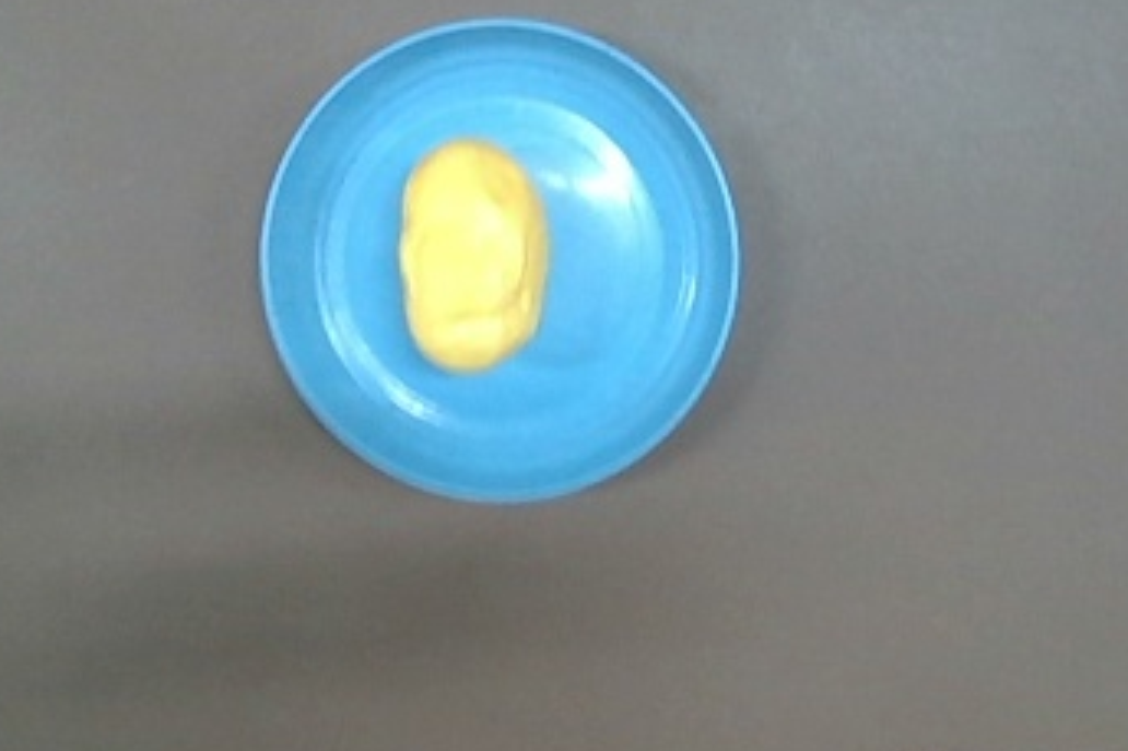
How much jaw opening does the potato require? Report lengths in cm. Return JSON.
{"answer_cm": 6.0}

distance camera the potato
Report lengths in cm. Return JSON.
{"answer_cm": 49.6}

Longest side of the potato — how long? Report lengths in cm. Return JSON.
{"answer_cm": 9.2}

